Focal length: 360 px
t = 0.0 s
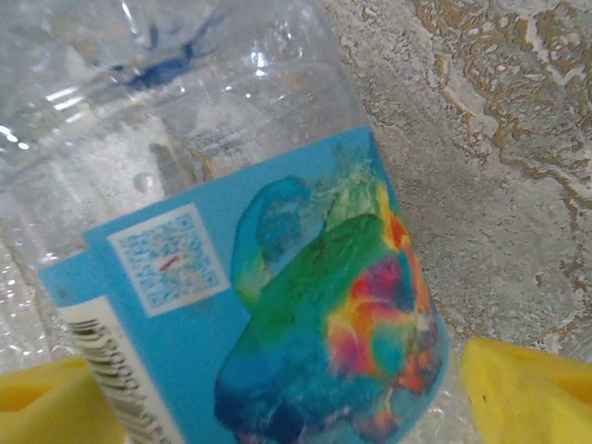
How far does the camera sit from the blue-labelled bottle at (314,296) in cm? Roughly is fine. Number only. 5
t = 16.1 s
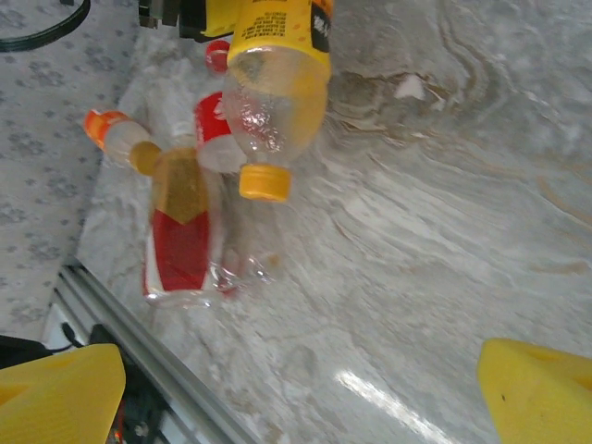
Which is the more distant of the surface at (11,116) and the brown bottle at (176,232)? surface at (11,116)
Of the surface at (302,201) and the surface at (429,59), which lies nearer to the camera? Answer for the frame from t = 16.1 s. surface at (429,59)
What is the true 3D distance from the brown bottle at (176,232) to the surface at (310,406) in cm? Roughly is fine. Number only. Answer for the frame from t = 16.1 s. 17
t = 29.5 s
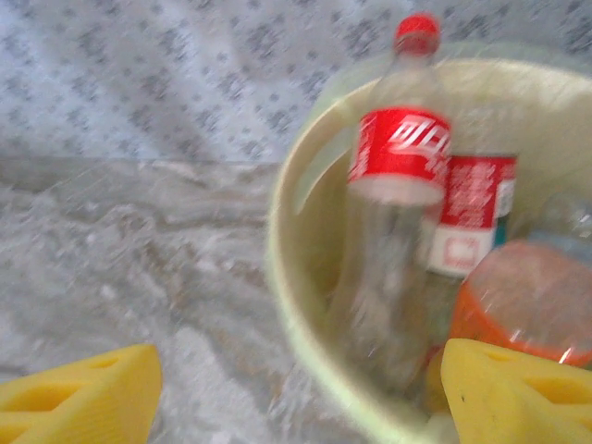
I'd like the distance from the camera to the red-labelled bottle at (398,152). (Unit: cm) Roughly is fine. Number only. 21
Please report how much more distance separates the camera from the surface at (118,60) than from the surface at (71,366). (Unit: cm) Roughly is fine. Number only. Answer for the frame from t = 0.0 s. 3
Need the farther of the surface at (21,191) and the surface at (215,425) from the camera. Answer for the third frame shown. surface at (21,191)
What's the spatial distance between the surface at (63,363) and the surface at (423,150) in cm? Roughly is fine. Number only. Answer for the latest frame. 54
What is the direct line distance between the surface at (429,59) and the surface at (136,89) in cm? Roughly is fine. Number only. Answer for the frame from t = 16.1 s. 48
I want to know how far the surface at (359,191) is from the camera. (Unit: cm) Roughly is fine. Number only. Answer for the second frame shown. 27
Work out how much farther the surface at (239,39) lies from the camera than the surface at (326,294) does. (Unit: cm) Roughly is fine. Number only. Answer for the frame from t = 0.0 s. 6
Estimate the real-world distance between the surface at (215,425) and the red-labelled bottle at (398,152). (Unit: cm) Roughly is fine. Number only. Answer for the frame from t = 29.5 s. 40
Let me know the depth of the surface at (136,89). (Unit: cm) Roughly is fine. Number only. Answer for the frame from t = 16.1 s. 56
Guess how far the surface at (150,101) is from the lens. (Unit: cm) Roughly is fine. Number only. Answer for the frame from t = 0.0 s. 11
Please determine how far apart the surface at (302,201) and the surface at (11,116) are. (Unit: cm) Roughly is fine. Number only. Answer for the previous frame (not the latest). 53
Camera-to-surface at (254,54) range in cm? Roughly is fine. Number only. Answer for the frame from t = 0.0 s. 11
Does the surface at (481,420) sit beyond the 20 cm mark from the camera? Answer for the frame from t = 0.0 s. no
